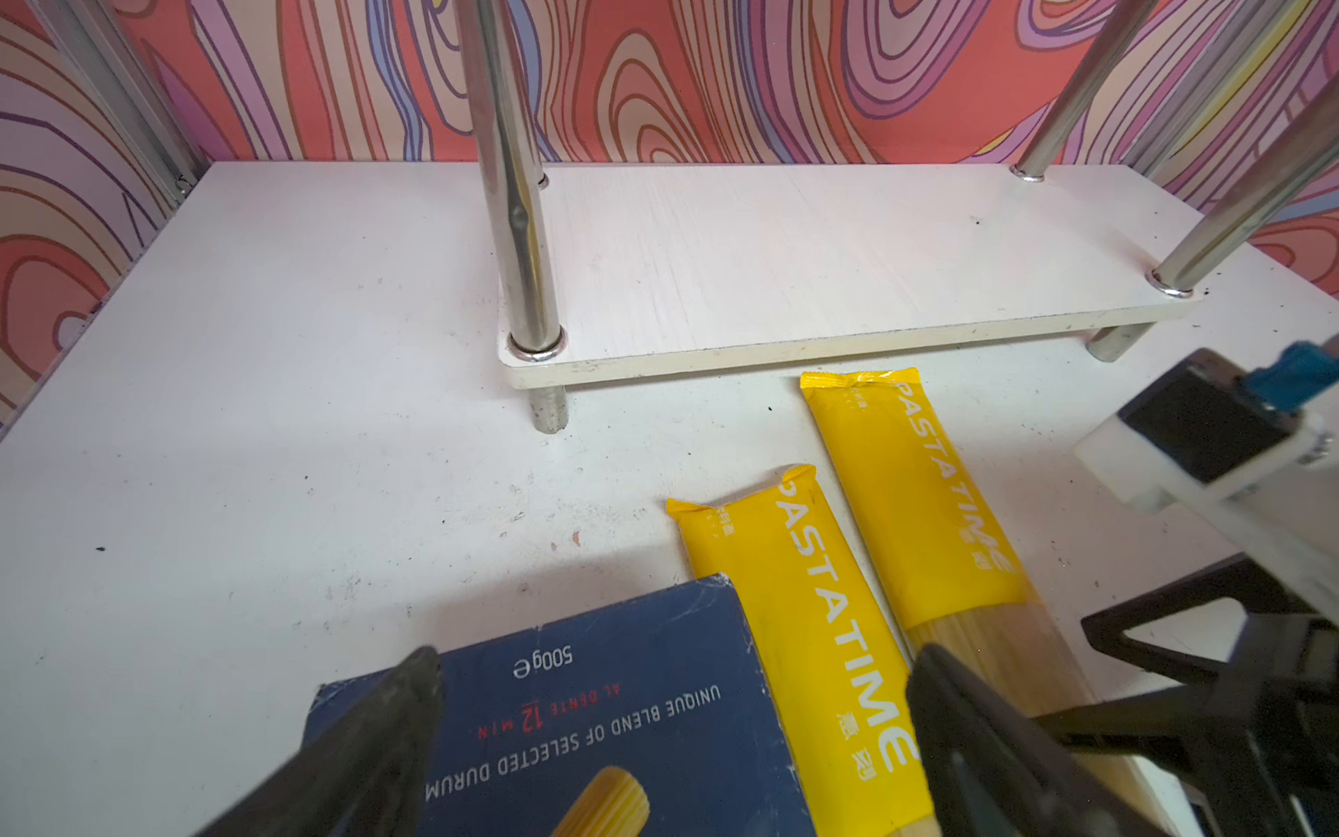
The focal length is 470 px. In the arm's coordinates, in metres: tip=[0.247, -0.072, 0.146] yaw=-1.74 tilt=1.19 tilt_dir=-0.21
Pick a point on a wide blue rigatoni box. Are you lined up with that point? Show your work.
Wide blue rigatoni box: pixel (611, 725)
Where the gripper would land if it went straight down: (646, 739)
Offset right in the picture ≈ -0.012 m
Offset up in the picture ≈ 0.004 m
Picture right, in the arm's axes = (cos(yaw), sin(yaw)) = (cos(-1.74), sin(-1.74)) = (-0.168, -0.986)
Picture up, in the arm's axes = (-sin(yaw), cos(yaw)) = (0.986, -0.168)
Move = offset right * picture right + offset up * picture up = -0.012 * (-0.168, -0.986) + 0.004 * (0.986, -0.168) = (0.006, 0.011) m
New position = tip + move = (0.247, -0.072) + (0.006, 0.011) = (0.253, -0.061) m
Length of the move = sqrt(0.006^2 + 0.011^2) = 0.013 m
Lined up (within 0.02 m)? 0.013 < 0.02, so yes
